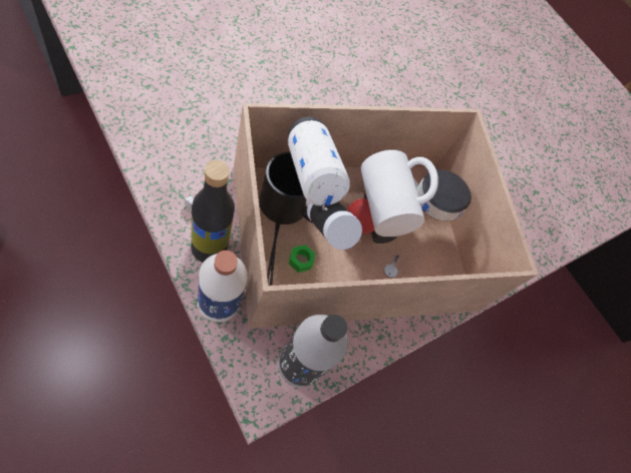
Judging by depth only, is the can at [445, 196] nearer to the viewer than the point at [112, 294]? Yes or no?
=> Yes
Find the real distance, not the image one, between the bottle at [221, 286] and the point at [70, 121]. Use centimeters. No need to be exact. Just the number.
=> 142
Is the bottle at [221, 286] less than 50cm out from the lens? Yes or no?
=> No
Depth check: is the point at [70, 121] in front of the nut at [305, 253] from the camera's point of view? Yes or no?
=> No
